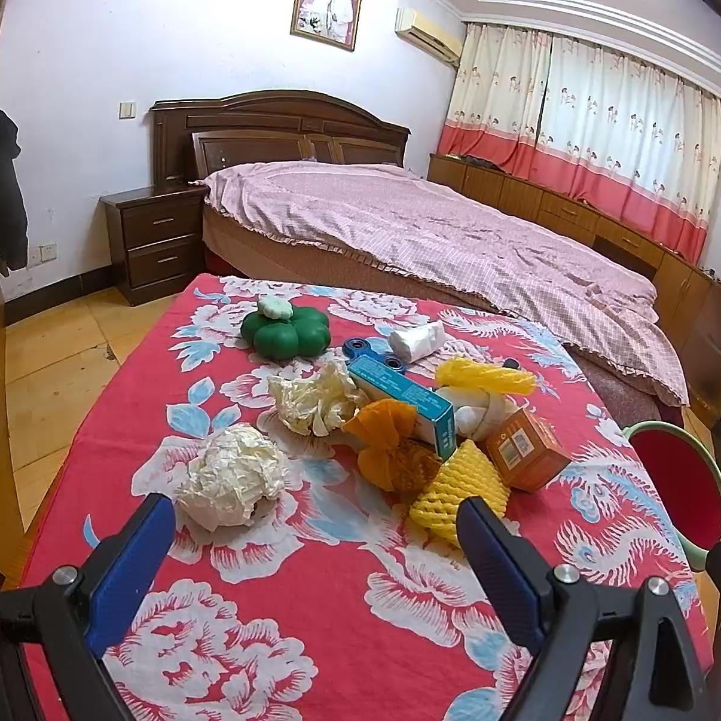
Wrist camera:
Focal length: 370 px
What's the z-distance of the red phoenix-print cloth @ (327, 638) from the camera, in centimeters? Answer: The red phoenix-print cloth @ (327, 638) is at a depth of 17.2 cm.
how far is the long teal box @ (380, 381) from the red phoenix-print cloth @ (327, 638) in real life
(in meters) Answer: The segment joining the red phoenix-print cloth @ (327, 638) and the long teal box @ (380, 381) has a length of 0.170 m.
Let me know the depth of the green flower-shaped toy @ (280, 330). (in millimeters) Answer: From the viewpoint of this photo, the green flower-shaped toy @ (280, 330) is 358 mm away.
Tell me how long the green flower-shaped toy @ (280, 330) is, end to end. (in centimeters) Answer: At full length, the green flower-shaped toy @ (280, 330) measures close to 9.3 cm.
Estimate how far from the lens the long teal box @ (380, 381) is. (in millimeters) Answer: The long teal box @ (380, 381) lies at roughly 253 mm from the camera.
